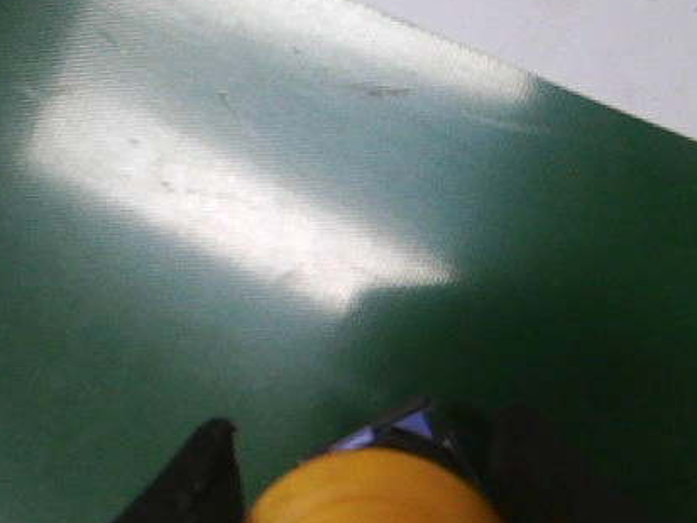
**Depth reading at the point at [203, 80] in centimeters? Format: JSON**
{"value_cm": 18.7}

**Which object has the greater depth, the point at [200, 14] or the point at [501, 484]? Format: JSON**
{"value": "point at [200, 14]"}

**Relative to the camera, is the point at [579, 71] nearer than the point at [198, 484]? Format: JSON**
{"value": false}

